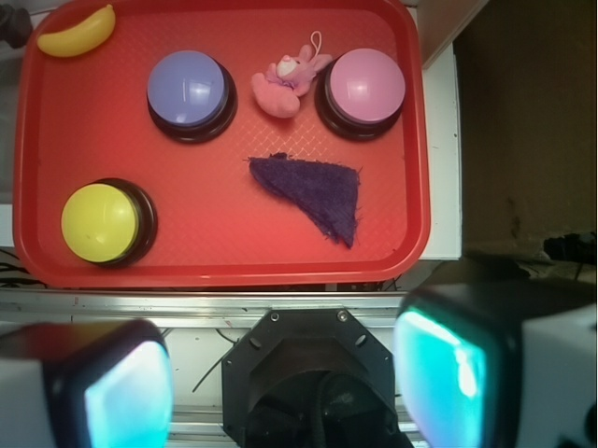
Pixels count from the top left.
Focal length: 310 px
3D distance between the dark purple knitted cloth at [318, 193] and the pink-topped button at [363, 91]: 10.4 centimetres.
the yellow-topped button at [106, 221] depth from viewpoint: 25.8 centimetres.
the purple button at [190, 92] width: 8.0 centimetres.
